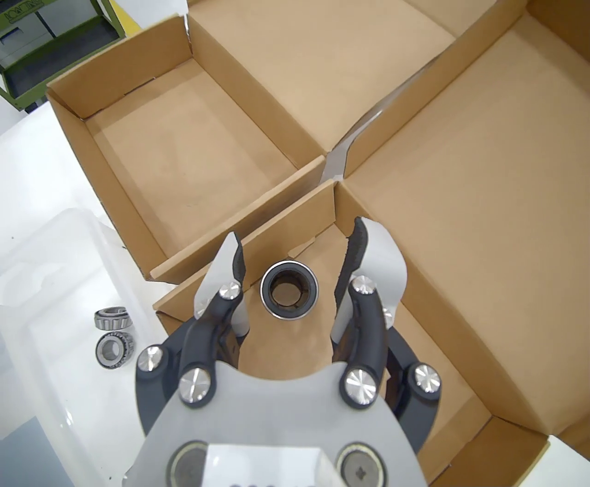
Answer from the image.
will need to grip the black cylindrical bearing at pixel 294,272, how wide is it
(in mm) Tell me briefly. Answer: To fit around the black cylindrical bearing at pixel 294,272, the fingers should spread 50 millimetres.
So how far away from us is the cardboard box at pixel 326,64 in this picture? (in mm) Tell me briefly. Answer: Along the camera's viewing axis, the cardboard box at pixel 326,64 is 245 millimetres out.
